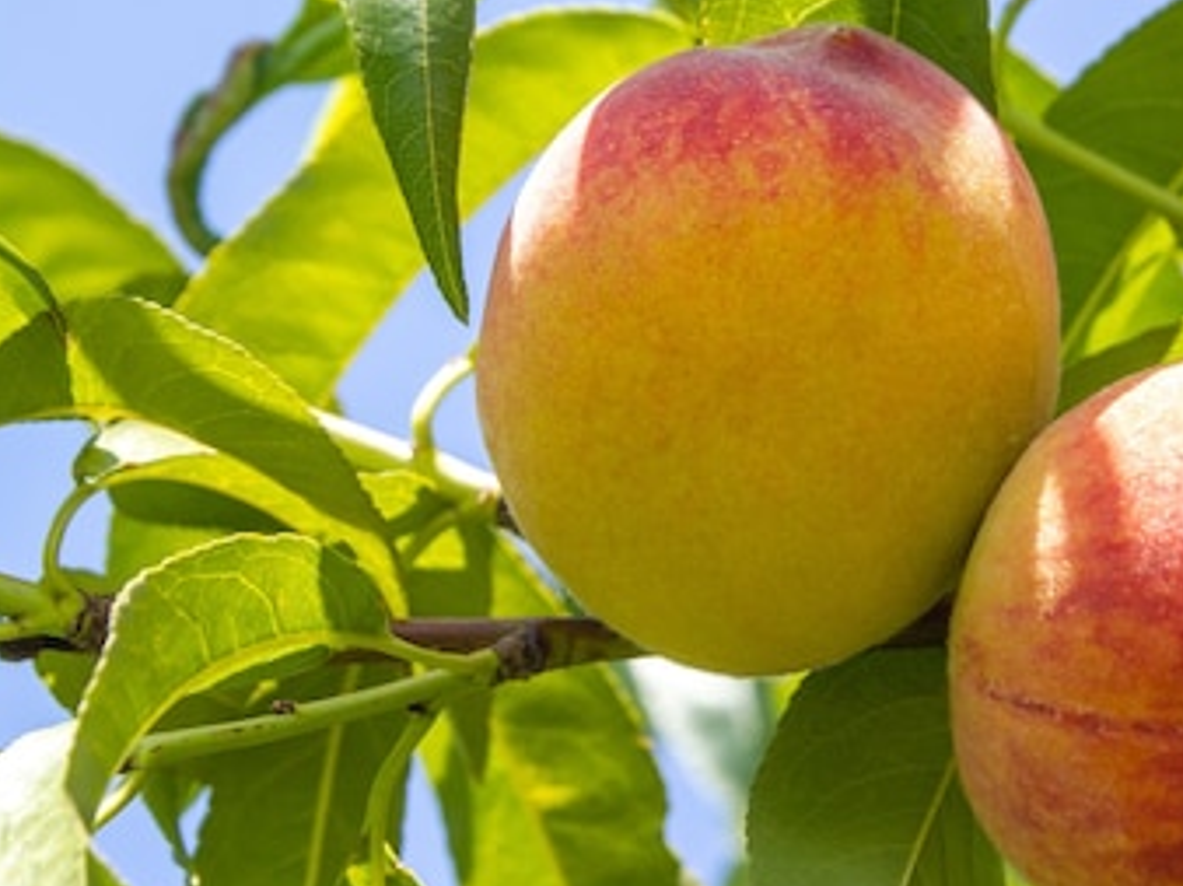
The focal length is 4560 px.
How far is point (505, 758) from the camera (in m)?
0.65
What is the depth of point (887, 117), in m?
0.52
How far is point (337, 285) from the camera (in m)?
0.66
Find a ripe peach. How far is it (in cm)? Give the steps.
Pixel: (764, 348)
Edge pixels: (659, 649), (869, 33)
Apparent size = sqrt((869 - 659)^2 + (649 - 33)^2) = 651 px
Physical size ≈ 7.4 cm
Distance from the camera = focal length * physical size / apparent size = 4560 * 7.4 / 651 = 51.8 cm
